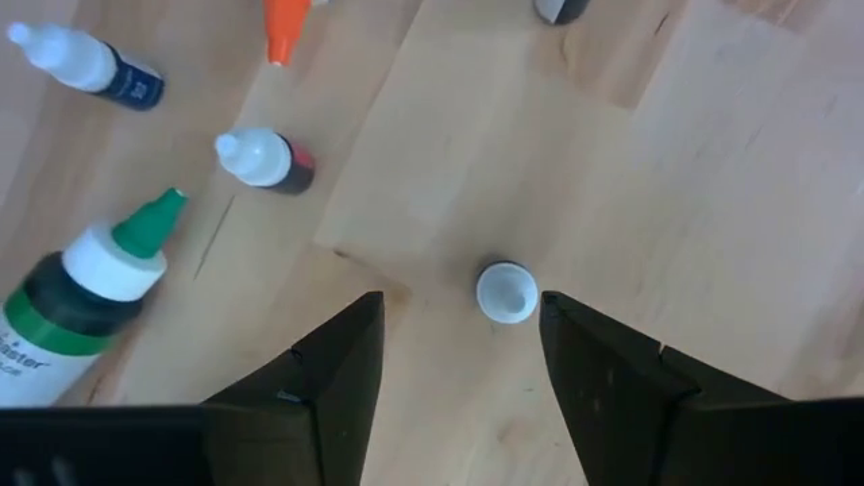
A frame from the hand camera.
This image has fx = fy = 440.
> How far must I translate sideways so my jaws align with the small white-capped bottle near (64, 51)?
Left: 11.9 centimeters.
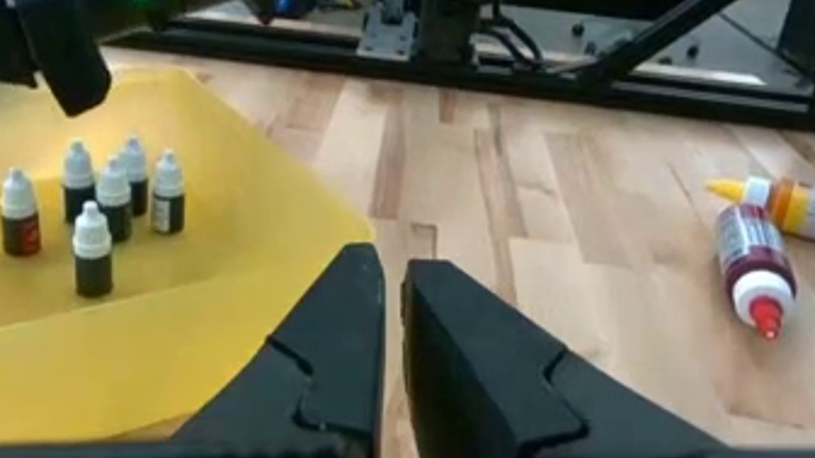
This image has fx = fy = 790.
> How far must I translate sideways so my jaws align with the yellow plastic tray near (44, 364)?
Left: 12.2 centimeters.
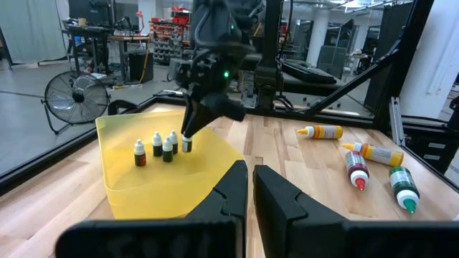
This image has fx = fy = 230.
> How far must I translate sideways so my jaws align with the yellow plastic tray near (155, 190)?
Left: 11.1 centimeters.
